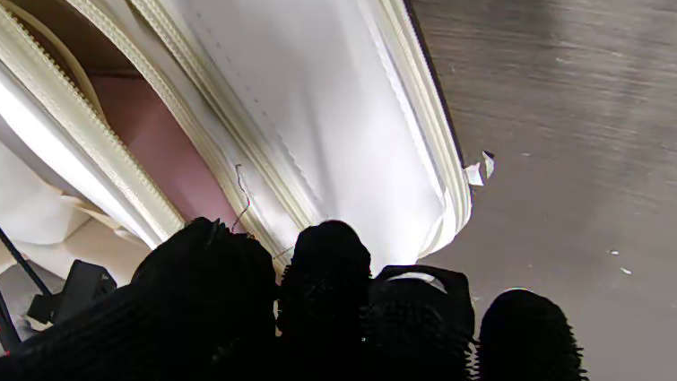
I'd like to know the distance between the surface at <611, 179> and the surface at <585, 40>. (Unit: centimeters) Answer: approx. 6.0 cm
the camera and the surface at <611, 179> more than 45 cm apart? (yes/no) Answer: no
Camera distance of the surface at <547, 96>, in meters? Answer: approx. 0.181 m
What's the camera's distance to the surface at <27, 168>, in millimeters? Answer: approx. 917 mm
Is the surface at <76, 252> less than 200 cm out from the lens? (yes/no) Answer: yes
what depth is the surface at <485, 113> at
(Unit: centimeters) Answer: approx. 20.0 cm
